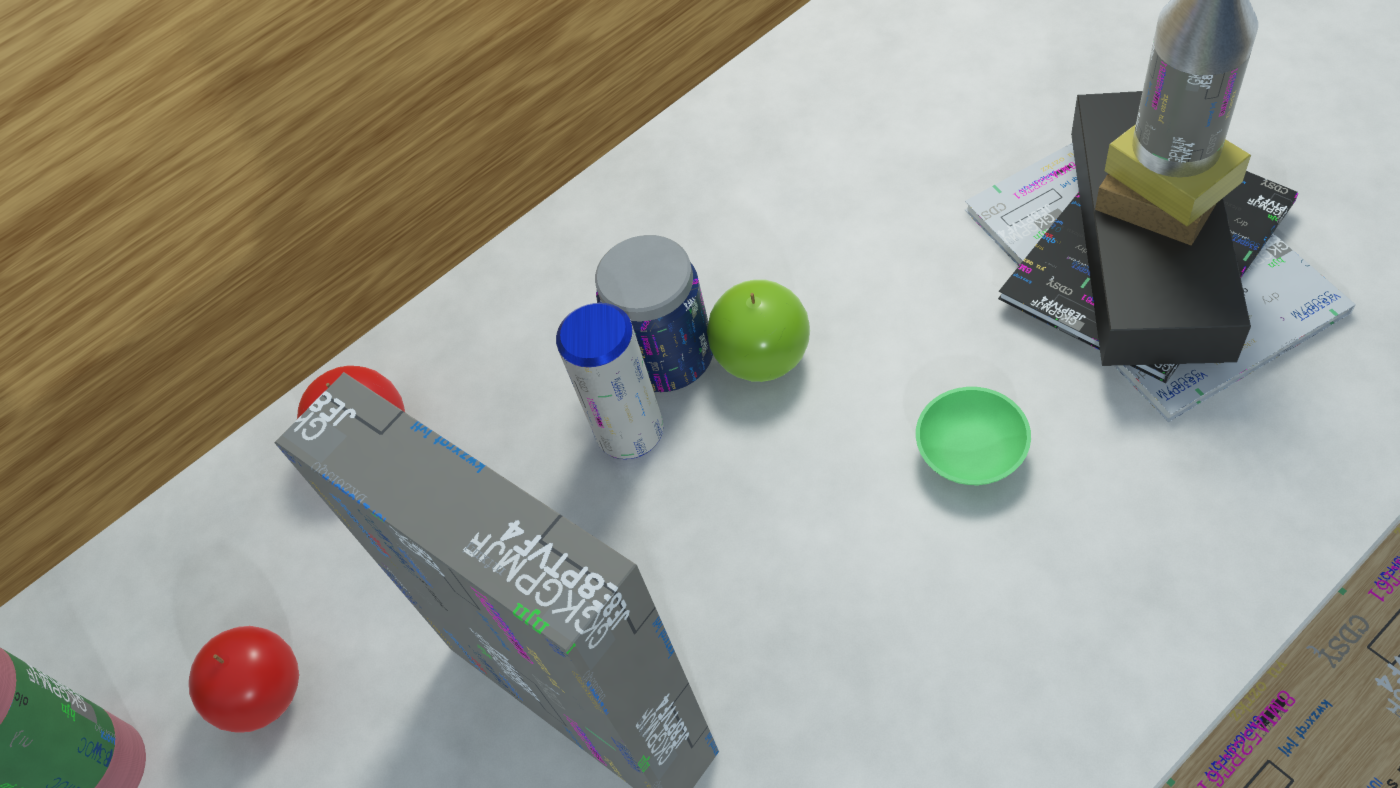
<question>Checking: how far is the jar at <659, 307> from the box at <1150, 269>, in inches? Round it. Don't use digits.</question>
<answer>fourteen inches</answer>
<question>Checking: how far is the bowl at <973, 435> from the can at <610, 379>, in inches? Round it. Don't use digits.</question>
<answer>eleven inches</answer>
<question>Checking: how far is point <393, 285> from point <330, 127>, in inches? Round it. Don't use digits.</question>
<answer>ten inches</answer>
<question>Checking: how far is point <1117, 291> from point <1311, 663>, in inches? Round it. Don't use digits.</question>
<answer>forty-two inches</answer>
<question>Checking: how far is point <649, 410> from point <4, 249>, in inches? Round it. Don't use digits.</question>
<answer>twenty-six inches</answer>
<question>Can you tell how far the jar at <659, 307> is from the camera, in inches? Round it. Don't use digits.</question>
<answer>thirty-four inches</answer>
<question>Figure out whether point <4, 249> or the can at <610, 379> is nearer the camera.</question>
<answer>the can at <610, 379></answer>
<question>Which is closer to where the photo was taken from, the bowl at <973, 435> or point <1311, 663>?</question>
<answer>the bowl at <973, 435></answer>
